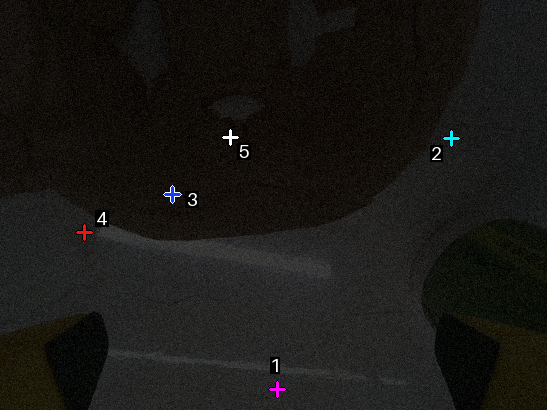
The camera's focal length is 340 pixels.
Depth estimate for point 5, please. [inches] 4.1 in
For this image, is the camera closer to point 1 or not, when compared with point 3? no
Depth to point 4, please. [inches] 5.2 in
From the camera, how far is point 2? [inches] 5.7 in
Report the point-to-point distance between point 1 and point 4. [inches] 5.2 in
